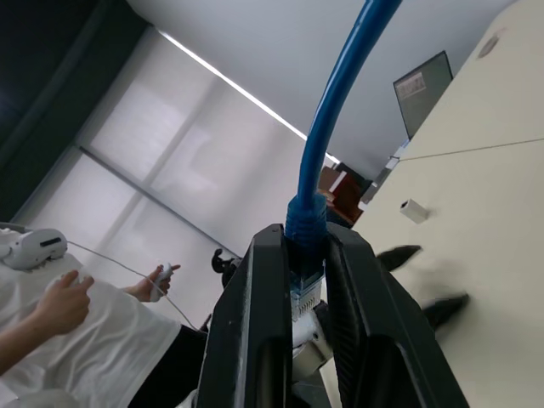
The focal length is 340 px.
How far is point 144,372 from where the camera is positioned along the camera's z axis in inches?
33.70

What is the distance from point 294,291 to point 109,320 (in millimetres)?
915

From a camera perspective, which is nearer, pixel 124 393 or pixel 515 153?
pixel 515 153

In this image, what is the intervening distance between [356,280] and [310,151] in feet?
0.098

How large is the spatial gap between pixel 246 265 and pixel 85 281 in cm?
83.7

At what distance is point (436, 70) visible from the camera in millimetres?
897

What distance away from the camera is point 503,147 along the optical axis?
0.412 m

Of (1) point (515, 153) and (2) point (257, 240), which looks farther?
(1) point (515, 153)

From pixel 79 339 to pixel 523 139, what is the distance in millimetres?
977

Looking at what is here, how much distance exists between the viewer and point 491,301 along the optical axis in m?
0.292

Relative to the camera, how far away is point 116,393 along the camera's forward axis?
82.2cm

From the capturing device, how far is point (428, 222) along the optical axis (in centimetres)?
46.4

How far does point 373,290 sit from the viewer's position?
0.221ft

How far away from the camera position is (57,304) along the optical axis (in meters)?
0.699

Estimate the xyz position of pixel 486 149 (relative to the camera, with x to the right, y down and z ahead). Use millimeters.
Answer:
(293, -73, 444)

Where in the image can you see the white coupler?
(306, 327)

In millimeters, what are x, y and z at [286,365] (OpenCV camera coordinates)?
(4, 29, 60)
